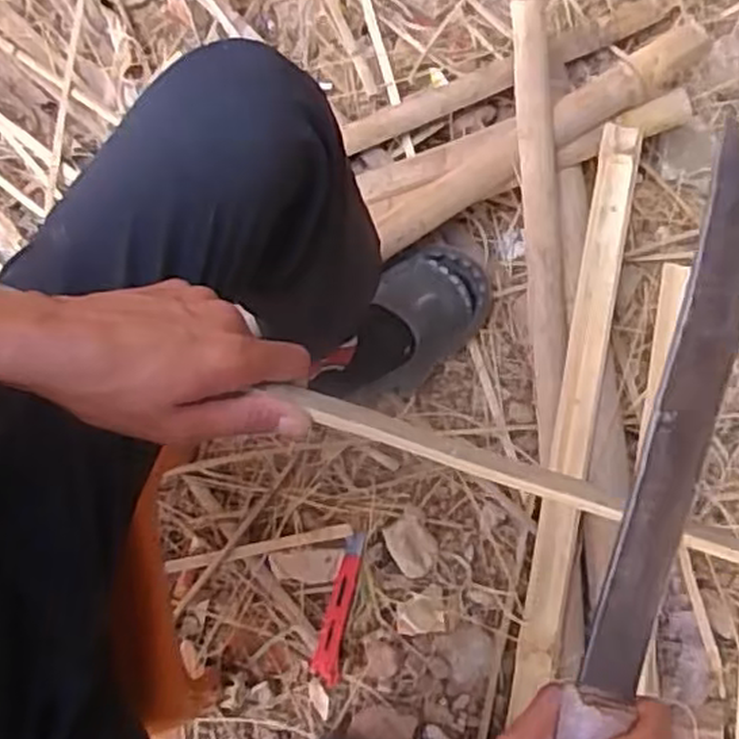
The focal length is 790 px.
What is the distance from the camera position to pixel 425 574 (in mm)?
915

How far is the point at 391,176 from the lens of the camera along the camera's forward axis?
36.91 inches

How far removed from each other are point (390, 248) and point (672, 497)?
0.580 m

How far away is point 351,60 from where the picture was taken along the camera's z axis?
100.1cm

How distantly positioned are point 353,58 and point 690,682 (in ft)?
2.753

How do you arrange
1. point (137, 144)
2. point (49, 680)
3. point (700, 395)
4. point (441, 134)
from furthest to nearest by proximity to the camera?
point (441, 134) → point (49, 680) → point (137, 144) → point (700, 395)

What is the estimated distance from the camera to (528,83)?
91.8 cm

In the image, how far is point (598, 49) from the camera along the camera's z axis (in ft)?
3.352

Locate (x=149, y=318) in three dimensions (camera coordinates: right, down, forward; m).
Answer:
(-0.111, -0.026, 0.398)

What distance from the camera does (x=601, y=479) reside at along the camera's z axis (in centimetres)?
85.0

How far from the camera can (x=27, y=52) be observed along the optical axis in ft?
3.212

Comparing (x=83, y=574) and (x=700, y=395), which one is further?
(x=83, y=574)

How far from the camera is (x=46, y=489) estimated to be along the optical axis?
55.7 cm

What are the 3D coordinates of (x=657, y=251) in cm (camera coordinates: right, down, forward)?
(35.1, -14.5, 97.8)

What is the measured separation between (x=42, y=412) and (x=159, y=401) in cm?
23.1

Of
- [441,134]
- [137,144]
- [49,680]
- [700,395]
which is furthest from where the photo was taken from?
[441,134]

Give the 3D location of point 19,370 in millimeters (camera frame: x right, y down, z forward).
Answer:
(-170, 0, 381)

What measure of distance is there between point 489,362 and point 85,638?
596 mm

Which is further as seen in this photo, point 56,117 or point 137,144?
point 56,117

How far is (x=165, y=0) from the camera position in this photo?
1.011 m

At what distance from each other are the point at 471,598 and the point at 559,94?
606 millimetres

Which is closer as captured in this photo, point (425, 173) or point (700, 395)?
point (700, 395)

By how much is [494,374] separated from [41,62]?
0.685m
